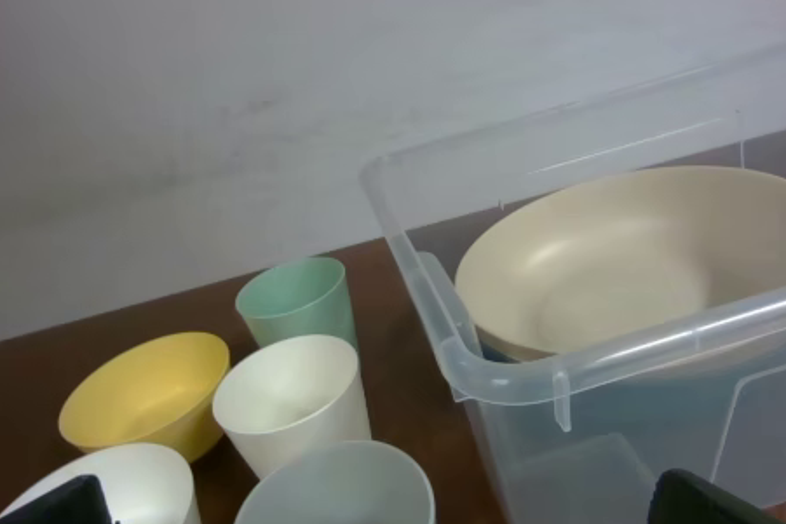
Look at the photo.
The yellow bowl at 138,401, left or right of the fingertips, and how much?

19cm to the left.

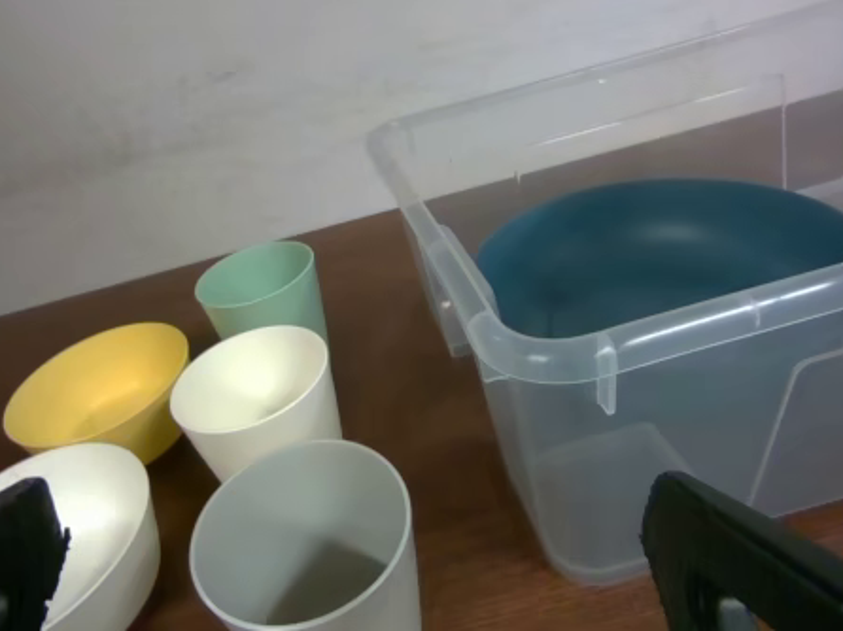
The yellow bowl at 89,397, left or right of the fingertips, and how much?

19cm to the left.

